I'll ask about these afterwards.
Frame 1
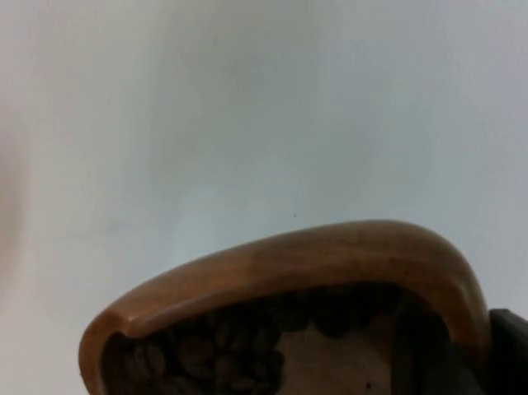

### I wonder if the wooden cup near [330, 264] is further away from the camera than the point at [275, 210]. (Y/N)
N

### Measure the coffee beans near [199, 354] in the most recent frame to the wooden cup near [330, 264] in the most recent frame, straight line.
It's about 4.1 cm.

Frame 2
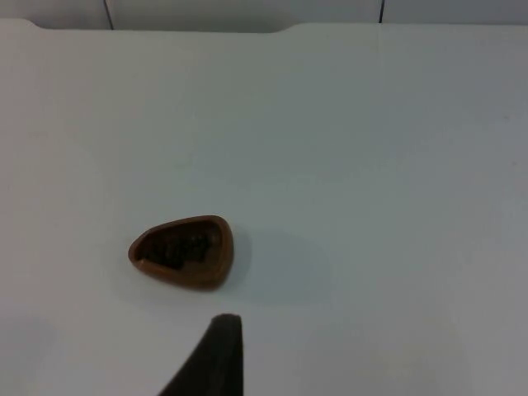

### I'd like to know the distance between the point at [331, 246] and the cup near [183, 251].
Roughly 13.9 cm.

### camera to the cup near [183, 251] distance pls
Approximately 46.8 cm.

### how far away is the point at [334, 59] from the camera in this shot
The camera is 67.1 cm from the point at [334, 59].

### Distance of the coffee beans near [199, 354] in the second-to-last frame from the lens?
Somewhere near 12.0 cm.

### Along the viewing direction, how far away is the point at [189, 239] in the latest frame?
47.1 cm, roughly.

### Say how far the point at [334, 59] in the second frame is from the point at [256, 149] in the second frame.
About 19.8 cm, straight-line.

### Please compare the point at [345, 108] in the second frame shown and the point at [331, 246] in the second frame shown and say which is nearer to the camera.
Should be the point at [331, 246] in the second frame shown.

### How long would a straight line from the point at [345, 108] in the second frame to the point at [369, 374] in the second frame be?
About 33.0 cm.

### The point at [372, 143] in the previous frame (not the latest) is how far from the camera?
Looks like 31.8 cm.

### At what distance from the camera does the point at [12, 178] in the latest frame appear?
I'd say 55.0 cm.

